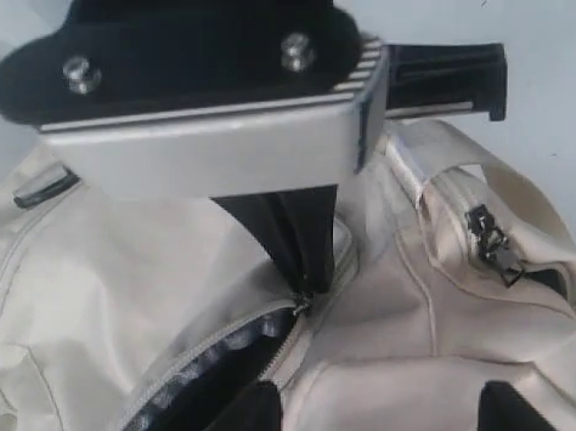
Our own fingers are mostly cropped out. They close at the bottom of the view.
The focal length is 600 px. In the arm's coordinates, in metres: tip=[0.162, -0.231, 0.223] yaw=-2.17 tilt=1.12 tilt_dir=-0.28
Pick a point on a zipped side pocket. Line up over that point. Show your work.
Zipped side pocket: pixel (489, 244)
Going straight down, the gripper lands: below the picture
Offset right in the picture ~ 0.006 m
Offset up in the picture ~ 0.090 m
Picture right, in the arm's axes = (cos(yaw), sin(yaw)) = (cos(-2.17), sin(-2.17)) = (-0.564, -0.826)
Picture up, in the arm's axes = (-sin(yaw), cos(yaw)) = (0.826, -0.564)
Move = offset right * picture right + offset up * picture up = 0.006 * (-0.564, -0.826) + 0.090 * (0.826, -0.564) = (0.071, -0.056) m
Goal = tip + move = (0.162, -0.231) + (0.071, -0.056) = (0.233, -0.287) m
Length of the move = sqrt(0.071**2 + (-0.056)**2) = 0.090 m
Lined up before moving (within 0.02 m)? 0.090 >= 0.02, so no
